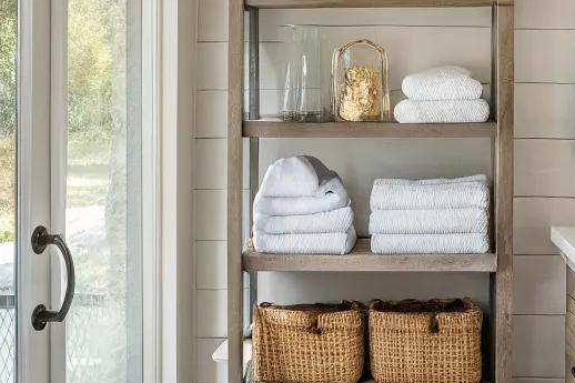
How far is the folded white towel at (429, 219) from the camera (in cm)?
283.6
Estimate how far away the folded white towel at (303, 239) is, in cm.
284.6
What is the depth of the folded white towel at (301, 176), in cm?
286.9
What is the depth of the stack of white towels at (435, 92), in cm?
286.1
